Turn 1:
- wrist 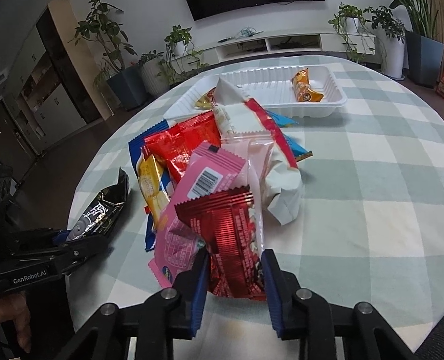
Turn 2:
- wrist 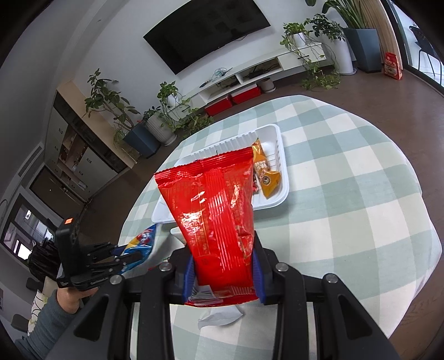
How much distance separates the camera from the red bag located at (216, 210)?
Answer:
Around 9.2 centimeters
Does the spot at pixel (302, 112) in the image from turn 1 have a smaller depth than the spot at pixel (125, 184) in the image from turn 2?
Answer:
Yes
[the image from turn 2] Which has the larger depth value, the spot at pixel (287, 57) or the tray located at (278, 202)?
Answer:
The spot at pixel (287, 57)
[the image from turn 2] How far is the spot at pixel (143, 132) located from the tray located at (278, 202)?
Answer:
Around 254.7 centimeters
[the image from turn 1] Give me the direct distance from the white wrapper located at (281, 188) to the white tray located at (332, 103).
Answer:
Around 16.2 centimeters
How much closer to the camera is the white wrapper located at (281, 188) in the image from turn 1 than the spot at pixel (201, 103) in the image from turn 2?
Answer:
173.8 centimeters
